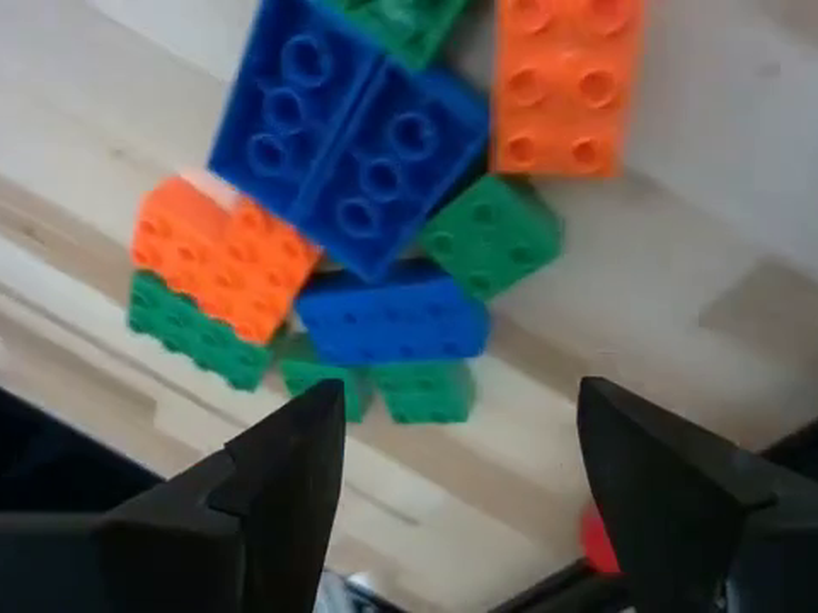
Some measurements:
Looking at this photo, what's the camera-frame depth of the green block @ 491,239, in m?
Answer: about 0.157 meters
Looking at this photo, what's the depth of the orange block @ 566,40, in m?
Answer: about 0.120 meters
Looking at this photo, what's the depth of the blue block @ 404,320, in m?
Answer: about 0.184 meters
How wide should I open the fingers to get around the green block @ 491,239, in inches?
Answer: about 1.3 inches
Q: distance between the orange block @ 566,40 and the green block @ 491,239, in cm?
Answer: about 5.5 centimeters
